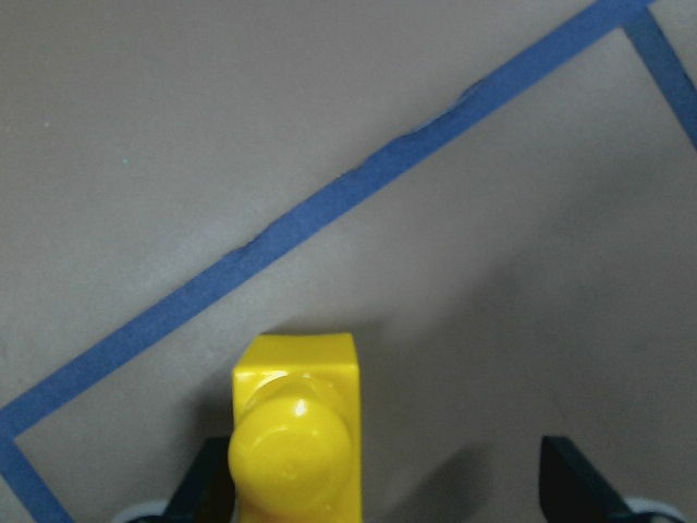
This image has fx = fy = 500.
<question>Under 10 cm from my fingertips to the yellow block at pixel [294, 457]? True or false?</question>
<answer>True</answer>
